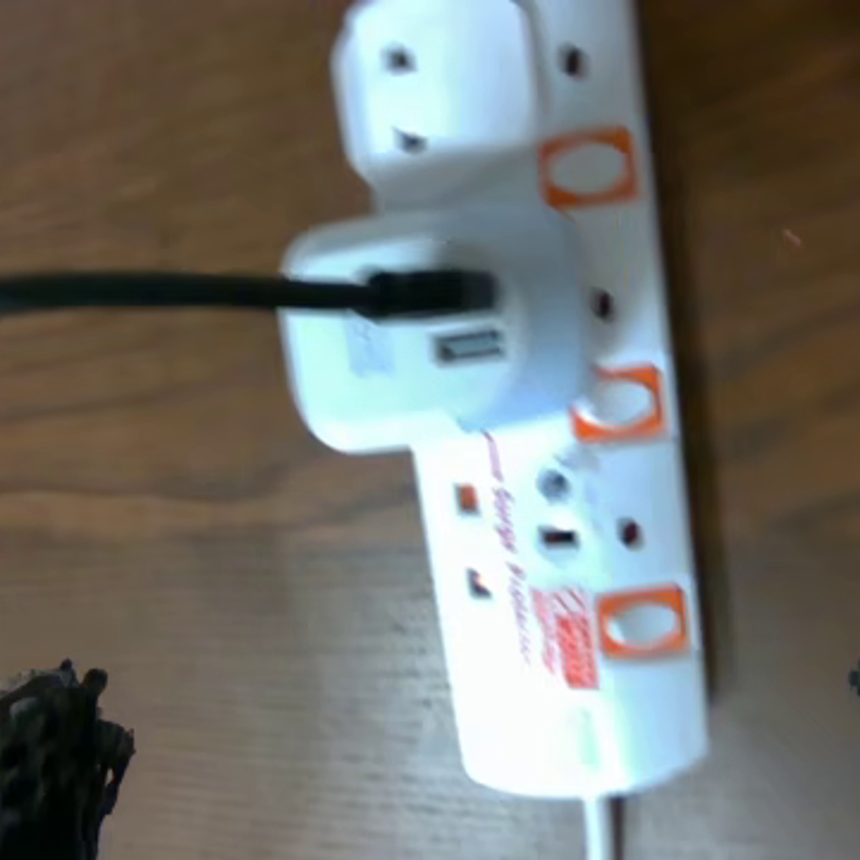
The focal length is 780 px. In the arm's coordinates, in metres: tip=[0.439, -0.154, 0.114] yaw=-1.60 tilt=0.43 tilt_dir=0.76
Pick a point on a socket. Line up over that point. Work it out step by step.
Socket: pixel (560, 541)
Where the gripper would land: (584, 521)
Offset right in the image ≈ -0.006 m
Offset up in the image ≈ -0.005 m
Image right, in the arm's axes = (cos(yaw), sin(yaw)) = (cos(-1.60), sin(-1.60)) = (-0.029, -1.000)
Image up, in the arm's axes = (-sin(yaw), cos(yaw)) = (1.000, -0.029)
Move = offset right × image right + offset up × image up = -0.006 × (-0.029, -1.000) + (-0.005) × (1.000, -0.029) = (-0.005, 0.006) m
New position = tip + move = (0.439, -0.154) + (-0.005, 0.006) = (0.434, -0.148) m
Length of the move = √((-0.005)² + 0.006²) = 0.008 m
Already lined up (within 0.02 m)? 0.008 < 0.02, so yes
